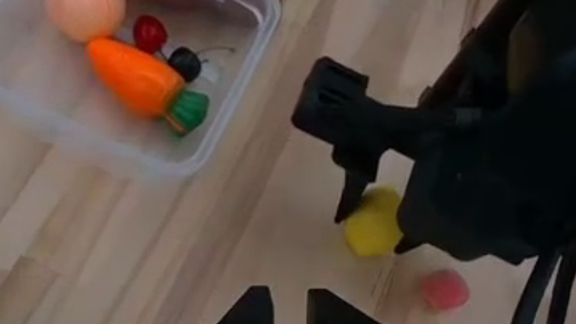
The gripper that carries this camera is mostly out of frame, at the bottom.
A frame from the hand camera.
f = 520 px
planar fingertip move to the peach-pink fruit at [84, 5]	11.7 centimeters left, then 7.7 centimeters up
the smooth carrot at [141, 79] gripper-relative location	7.8 centimeters left, then 3.1 centimeters up, then 25.5 centimeters forward
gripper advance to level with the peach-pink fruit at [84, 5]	27.5 centimeters
